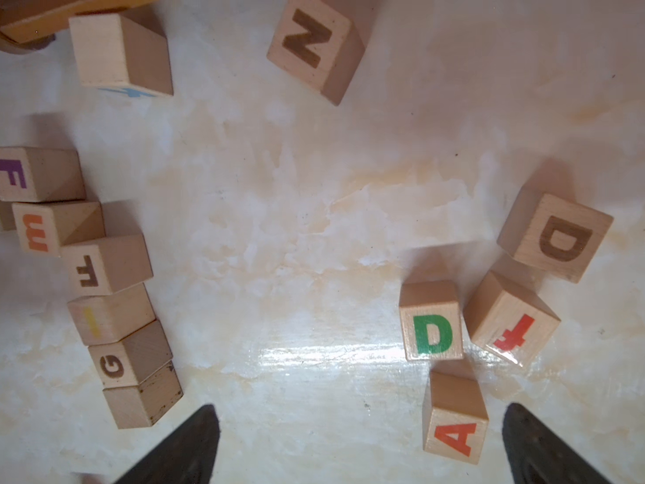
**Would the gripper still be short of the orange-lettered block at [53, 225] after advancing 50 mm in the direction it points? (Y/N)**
Y

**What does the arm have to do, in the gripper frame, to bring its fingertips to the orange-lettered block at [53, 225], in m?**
0.183 m left, then 0.024 m up, then 0.101 m forward

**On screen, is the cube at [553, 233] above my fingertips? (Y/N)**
Y

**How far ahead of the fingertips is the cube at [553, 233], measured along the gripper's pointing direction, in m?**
0.055 m

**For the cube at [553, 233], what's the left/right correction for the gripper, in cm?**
8.3 cm right

